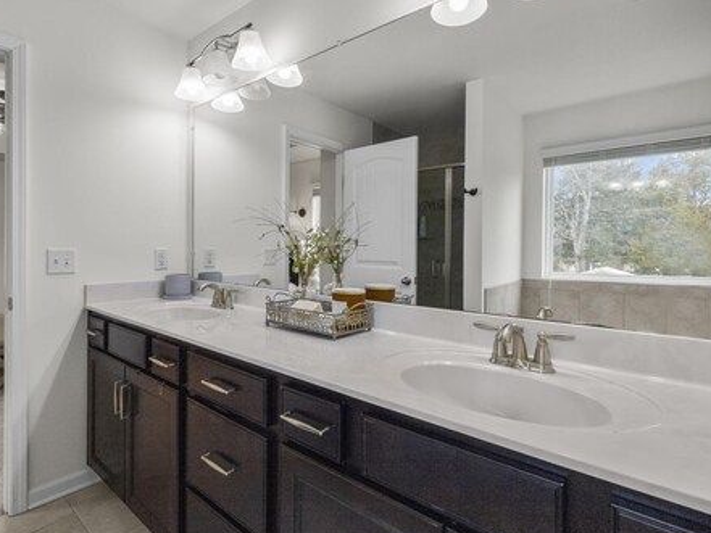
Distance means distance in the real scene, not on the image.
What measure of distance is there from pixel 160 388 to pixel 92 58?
1638 millimetres

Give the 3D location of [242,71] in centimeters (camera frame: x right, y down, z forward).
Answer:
(-58, -99, 200)

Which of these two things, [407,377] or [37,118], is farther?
[37,118]

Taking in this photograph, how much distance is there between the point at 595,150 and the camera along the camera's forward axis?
3.74 ft

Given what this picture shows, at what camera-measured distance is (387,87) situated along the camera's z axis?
1.55 metres

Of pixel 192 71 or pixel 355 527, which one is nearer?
pixel 355 527

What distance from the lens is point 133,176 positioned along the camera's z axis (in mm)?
2039

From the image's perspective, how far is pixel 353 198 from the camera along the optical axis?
1.63 metres

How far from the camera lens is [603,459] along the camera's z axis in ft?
2.14

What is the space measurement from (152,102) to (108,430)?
166 centimetres

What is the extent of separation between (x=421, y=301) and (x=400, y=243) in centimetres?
22

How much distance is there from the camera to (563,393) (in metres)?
1.01

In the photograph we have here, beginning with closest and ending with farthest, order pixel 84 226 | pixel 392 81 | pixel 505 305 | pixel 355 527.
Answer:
pixel 355 527 → pixel 505 305 → pixel 392 81 → pixel 84 226

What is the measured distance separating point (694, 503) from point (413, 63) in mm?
1373

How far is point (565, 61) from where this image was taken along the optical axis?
119 cm

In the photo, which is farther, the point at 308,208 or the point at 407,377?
the point at 308,208

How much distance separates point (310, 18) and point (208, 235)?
1.21 metres

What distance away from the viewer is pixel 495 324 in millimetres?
1286

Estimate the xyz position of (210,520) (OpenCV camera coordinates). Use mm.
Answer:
(-456, 784, 1267)

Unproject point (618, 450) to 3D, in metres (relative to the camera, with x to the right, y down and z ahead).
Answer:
(0.39, 0.28, 0.68)

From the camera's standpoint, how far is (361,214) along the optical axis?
1.61 m

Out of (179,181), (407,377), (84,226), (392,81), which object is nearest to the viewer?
(407,377)

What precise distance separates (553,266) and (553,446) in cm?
64
